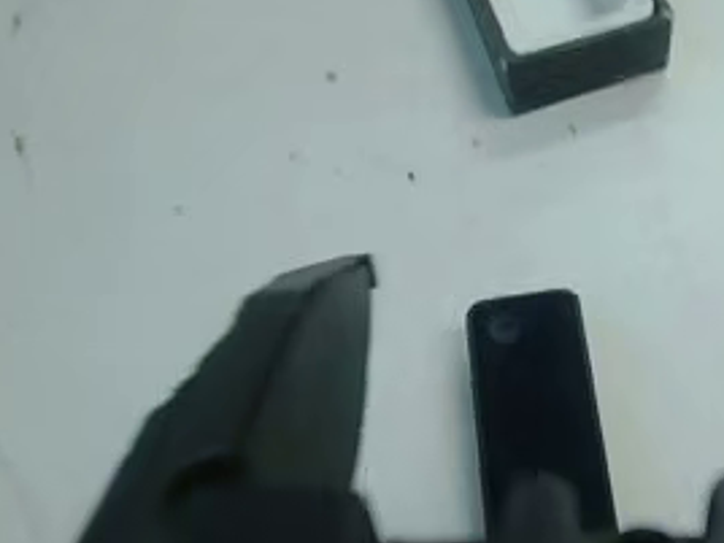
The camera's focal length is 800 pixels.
**Work out how much farther the surface at [425, 68] lies from the camera than the surface at [503, 266] does. I need it in mm.**
35 mm behind.

**I want to know how far the surface at [117, 409] is from the camera. I need it in mm.**
219 mm.

**The surface at [255, 222] is how far from the camera, in mm?**
I'd say 234 mm.

**Which has the larger distance to the camera, the surface at [601, 457] or the surface at [347, 220]?**
The surface at [347, 220], I'd say.

**please estimate depth for the surface at [474, 452]
I need it in mm.**
189 mm from the camera.

